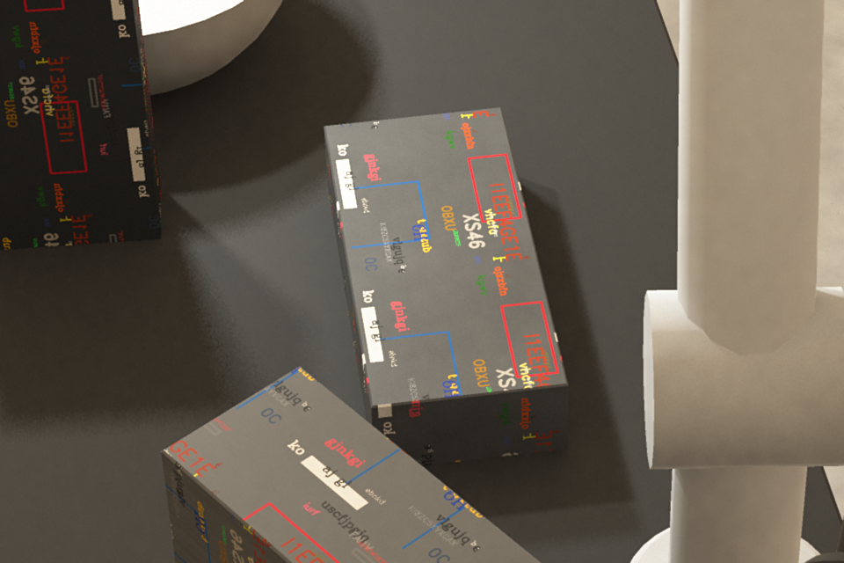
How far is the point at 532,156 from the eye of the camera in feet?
4.652

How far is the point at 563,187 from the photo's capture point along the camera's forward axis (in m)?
1.400

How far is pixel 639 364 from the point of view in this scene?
1310 millimetres

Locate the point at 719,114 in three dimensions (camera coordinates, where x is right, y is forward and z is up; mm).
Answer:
(104, 1021, 58)

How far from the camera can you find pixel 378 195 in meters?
1.338

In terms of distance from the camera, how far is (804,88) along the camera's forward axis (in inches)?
40.14

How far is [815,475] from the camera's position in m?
1.257

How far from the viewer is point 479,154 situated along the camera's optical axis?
1.358 m

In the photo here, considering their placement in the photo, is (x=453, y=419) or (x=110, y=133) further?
(x=110, y=133)

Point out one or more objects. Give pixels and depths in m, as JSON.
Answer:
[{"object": "box", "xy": [445, 288], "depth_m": 1.291}]

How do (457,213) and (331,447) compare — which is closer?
(331,447)

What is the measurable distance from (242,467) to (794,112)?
0.754 ft

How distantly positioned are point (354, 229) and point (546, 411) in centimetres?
13.4

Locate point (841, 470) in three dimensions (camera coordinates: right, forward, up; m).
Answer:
(0.351, 2.434, -0.158)

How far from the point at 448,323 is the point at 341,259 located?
0.307ft

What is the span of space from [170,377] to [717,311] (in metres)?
0.344

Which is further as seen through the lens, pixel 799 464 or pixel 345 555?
pixel 799 464

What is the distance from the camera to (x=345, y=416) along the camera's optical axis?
1.004 m
